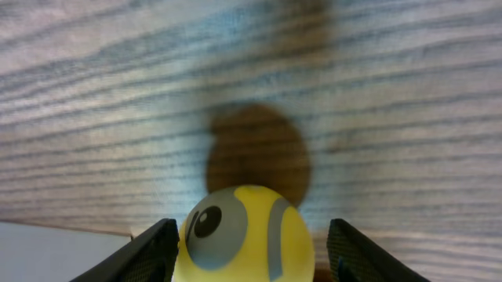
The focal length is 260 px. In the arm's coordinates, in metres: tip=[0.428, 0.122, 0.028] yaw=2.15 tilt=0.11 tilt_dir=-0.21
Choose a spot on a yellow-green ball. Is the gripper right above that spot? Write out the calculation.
Yellow-green ball: at (246, 241)
Going straight down, the gripper lands at: (248, 233)
Error right in the picture: about 0.000 m
Error up in the picture: about 0.002 m
Picture right, in the arm's axes = (cos(yaw), sin(yaw)) = (cos(2.15), sin(2.15)) = (-0.547, 0.837)
Picture up, in the arm's axes = (-sin(yaw), cos(yaw)) = (-0.837, -0.547)
Move = error right * picture right + error up * picture up = 0.000 * (-0.547, 0.837) + 0.002 * (-0.837, -0.547) = (-0.002, -0.001) m
New position = tip + move = (0.428, 0.122) + (-0.002, -0.001) = (0.426, 0.121) m
Length of the move = sqrt((-0.002)^2 + (-0.001)^2) = 0.002 m
Lined up (within 0.02 m)? 0.002 < 0.02, so yes
